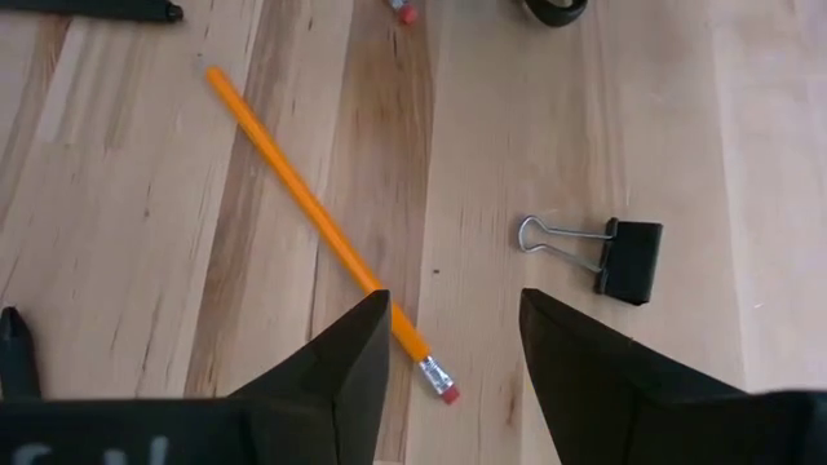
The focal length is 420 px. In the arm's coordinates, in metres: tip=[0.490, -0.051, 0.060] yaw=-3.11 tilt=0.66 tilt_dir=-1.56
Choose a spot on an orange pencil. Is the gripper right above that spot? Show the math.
Orange pencil: at (406, 333)
Spot straight below the gripper: (445, 323)
Error right in the image ~ -0.015 m
Error up in the image ~ -0.005 m
Image right, in the arm's axes = (cos(yaw), sin(yaw)) = (cos(-3.11), sin(-3.11)) = (-1.000, -0.032)
Image up, in the arm's axes = (-sin(yaw), cos(yaw)) = (0.032, -1.000)
Move = error right * image right + error up * image up = -0.015 * (-1.000, -0.032) + (-0.005) * (0.032, -1.000) = (0.015, 0.005) m
New position = tip + move = (0.490, -0.051) + (0.015, 0.005) = (0.505, -0.046) m
Distance to move = sqrt(0.015**2 + 0.005**2) = 0.016 m
Lined up (within 0.02 m)? 0.016 < 0.02, so yes
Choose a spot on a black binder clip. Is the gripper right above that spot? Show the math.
Black binder clip: at (624, 271)
Spot straight below the gripper: (445, 323)
Error right in the image ~ 0.072 m
Error up in the image ~ 0.020 m
Image right, in the arm's axes = (cos(yaw), sin(yaw)) = (cos(-3.11), sin(-3.11)) = (-1.000, -0.032)
Image up, in the arm's axes = (-sin(yaw), cos(yaw)) = (0.032, -1.000)
Move = error right * image right + error up * image up = 0.072 * (-1.000, -0.032) + 0.020 * (0.032, -1.000) = (-0.071, -0.022) m
New position = tip + move = (0.490, -0.051) + (-0.071, -0.022) = (0.419, -0.073) m
Distance to move = sqrt((-0.071)**2 + (-0.022)**2) = 0.074 m
Lined up (within 0.02 m)? 0.074 >= 0.02, so no
